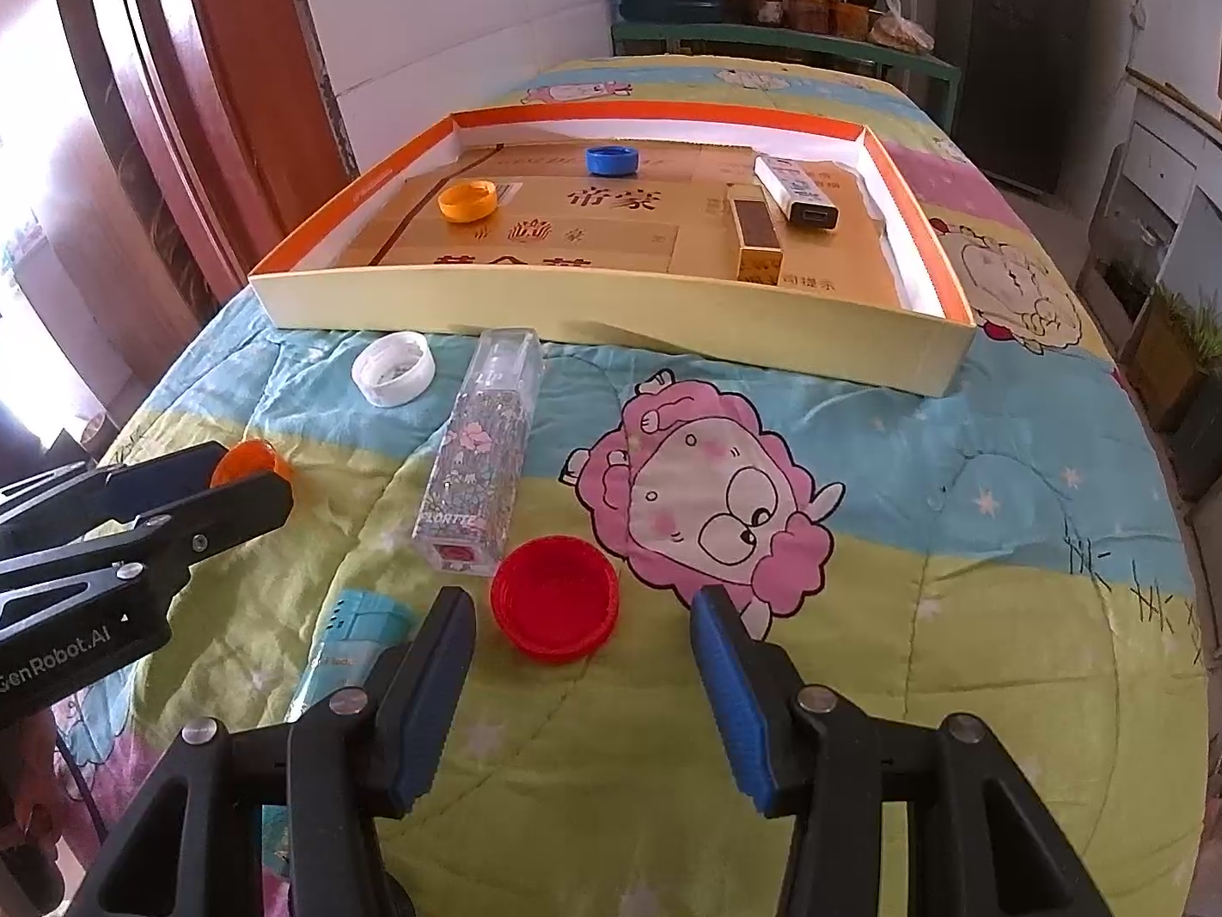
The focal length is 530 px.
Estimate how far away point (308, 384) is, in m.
0.19
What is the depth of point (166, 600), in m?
0.10
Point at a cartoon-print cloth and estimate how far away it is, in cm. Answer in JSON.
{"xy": [980, 549], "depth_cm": 12.3}
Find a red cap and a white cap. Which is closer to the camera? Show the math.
Red cap: at (556, 596), depth ≈ 12.7 cm
White cap: at (394, 370), depth ≈ 19.0 cm
Compare the depths: 12.7 < 19.0
Closer to the camera: red cap
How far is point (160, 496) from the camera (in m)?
0.14
